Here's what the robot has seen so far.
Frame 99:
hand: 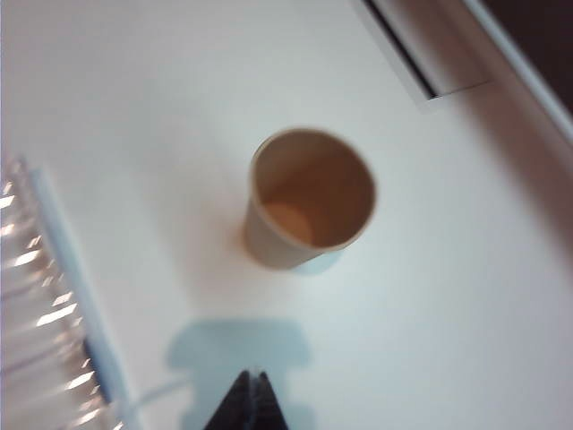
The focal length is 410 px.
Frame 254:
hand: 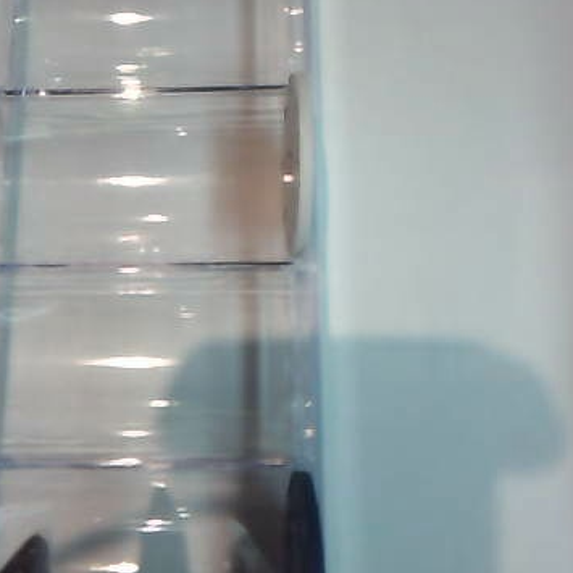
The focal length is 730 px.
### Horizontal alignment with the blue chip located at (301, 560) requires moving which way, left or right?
right

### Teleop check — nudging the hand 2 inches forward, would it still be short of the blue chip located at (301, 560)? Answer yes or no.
no

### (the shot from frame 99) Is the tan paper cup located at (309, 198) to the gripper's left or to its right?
right

